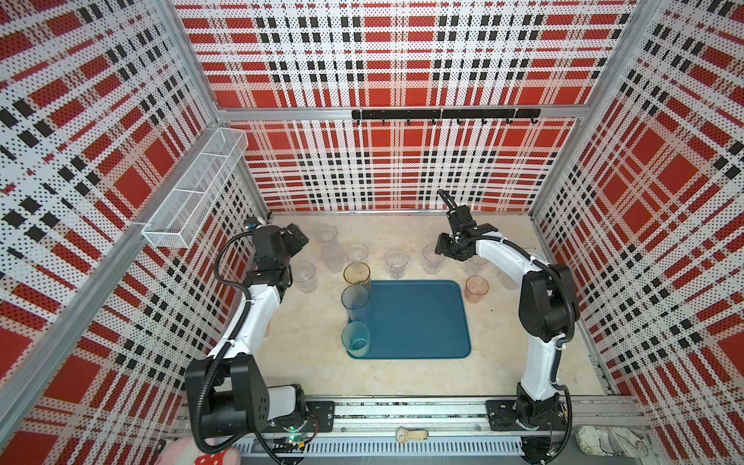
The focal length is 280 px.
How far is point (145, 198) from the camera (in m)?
0.67
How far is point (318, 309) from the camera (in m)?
0.95
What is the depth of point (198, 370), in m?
0.41
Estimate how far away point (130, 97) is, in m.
0.63
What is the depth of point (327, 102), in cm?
90.1
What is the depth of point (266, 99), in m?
0.89
